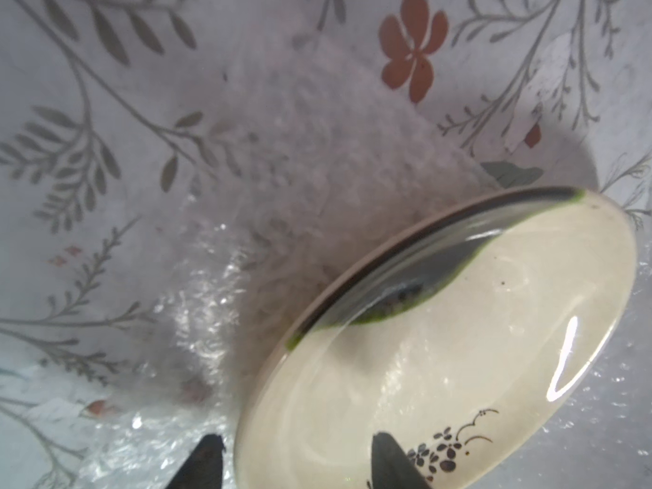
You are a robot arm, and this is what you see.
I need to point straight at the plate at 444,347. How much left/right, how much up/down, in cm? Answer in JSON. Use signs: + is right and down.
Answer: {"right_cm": 4.8, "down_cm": -1.6}
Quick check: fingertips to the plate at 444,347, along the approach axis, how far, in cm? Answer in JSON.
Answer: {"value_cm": 2.5}
